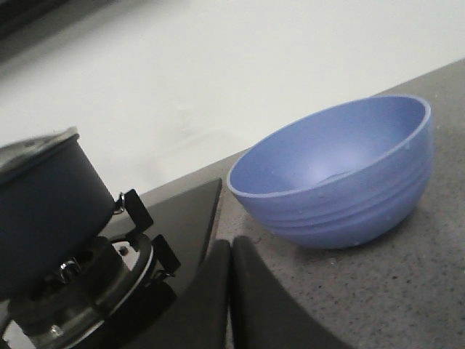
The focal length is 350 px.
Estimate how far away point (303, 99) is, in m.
0.59
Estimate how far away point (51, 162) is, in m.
0.29
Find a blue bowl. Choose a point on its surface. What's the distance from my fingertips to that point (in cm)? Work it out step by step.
Where the fingertips would meet: at (237, 263), depth ~ 11.7 cm
Blue bowl: at (349, 143), depth ~ 32.1 cm
Forward = object depth - fingertip depth = 32.1 - 11.7 = 20.4 cm
Right of the fingertips ~ 10.2 cm
Down from the fingertips ~ -5.3 cm
Straight-line distance = sqrt(forward**2 + right**2 + down**2) = sqrt(20.4**2 + 10.2**2 + (-5.3)**2) = 23.4 cm
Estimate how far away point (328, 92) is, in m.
0.58
